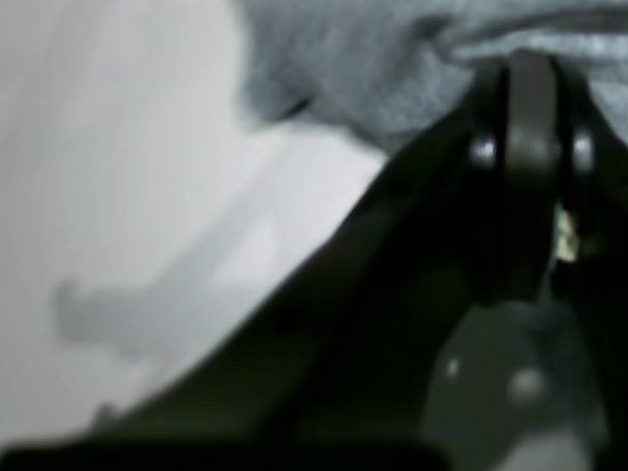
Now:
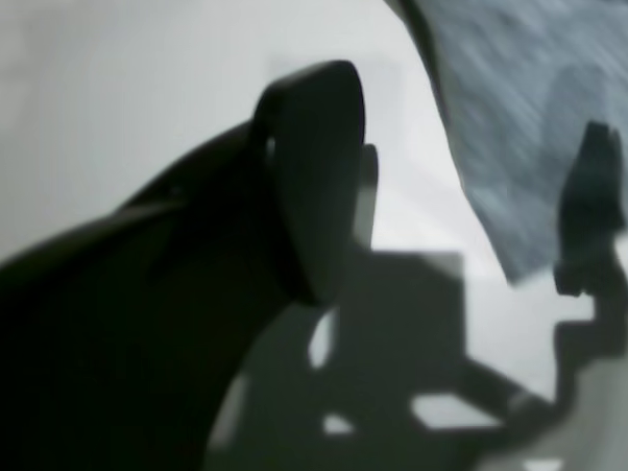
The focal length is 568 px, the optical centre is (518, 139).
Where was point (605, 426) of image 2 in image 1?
out of view
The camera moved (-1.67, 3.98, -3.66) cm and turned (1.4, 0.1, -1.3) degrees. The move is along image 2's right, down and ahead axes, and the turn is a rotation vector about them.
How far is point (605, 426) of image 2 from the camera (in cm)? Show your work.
Same point in image 1: out of view, so can't triangulate
Depth ~ 16.3 cm
